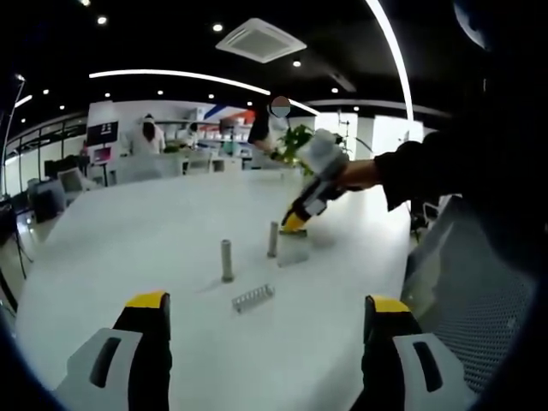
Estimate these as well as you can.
Between the spot at 336,273 and the spot at 371,288, the one more in the foreground is the spot at 371,288.
Between the spot at 305,149 and the spring at pixel 254,297, the one more in the foreground is the spring at pixel 254,297.
Between the spot at 271,344 and the spot at 211,265, the one more in the foreground is the spot at 271,344.
Between the spot at 384,288 and the spot at 146,188, the one more in the foreground is the spot at 384,288.
The direct distance between the spring at pixel 254,297 and the spot at 384,288 works out to 19 centimetres.
The distance from the spot at 371,288 to the spot at 336,273 is 6 centimetres.
